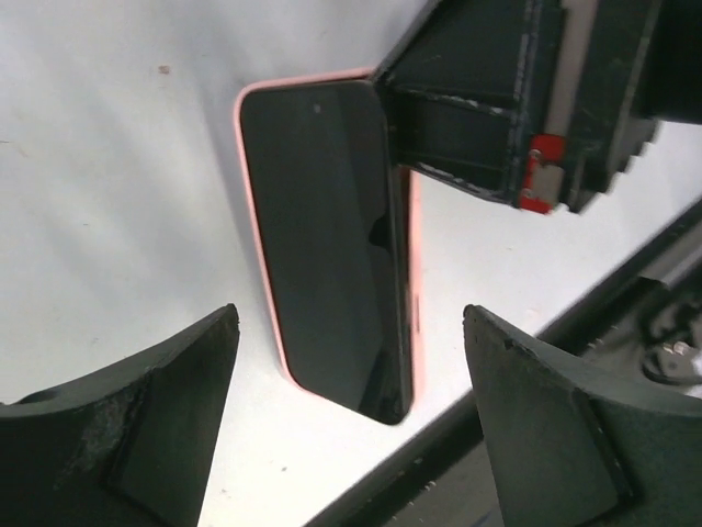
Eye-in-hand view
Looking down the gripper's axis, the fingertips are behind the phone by 3.7 centimeters.
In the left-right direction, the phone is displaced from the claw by 0.5 centimeters left.
